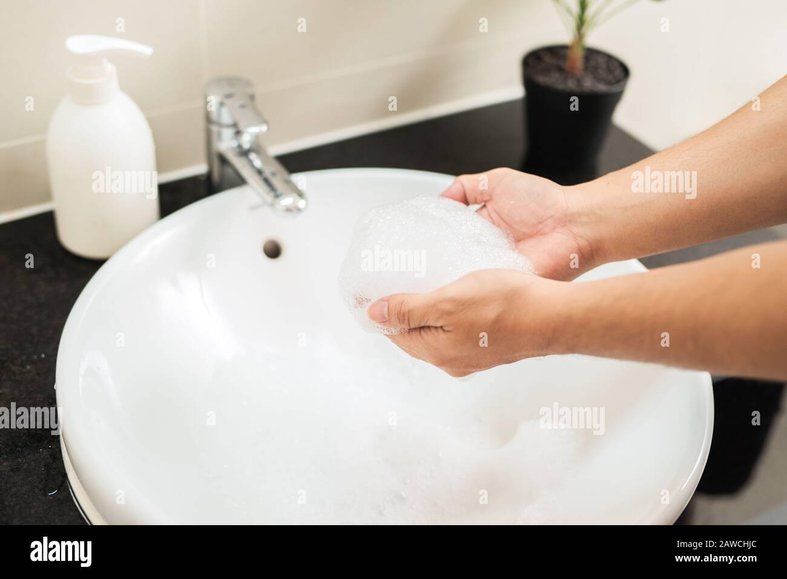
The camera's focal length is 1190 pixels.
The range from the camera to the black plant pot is 1073 mm.
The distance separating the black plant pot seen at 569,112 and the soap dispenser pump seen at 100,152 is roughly 423 mm.
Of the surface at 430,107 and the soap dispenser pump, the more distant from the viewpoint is the surface at 430,107.
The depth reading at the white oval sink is 963 mm.
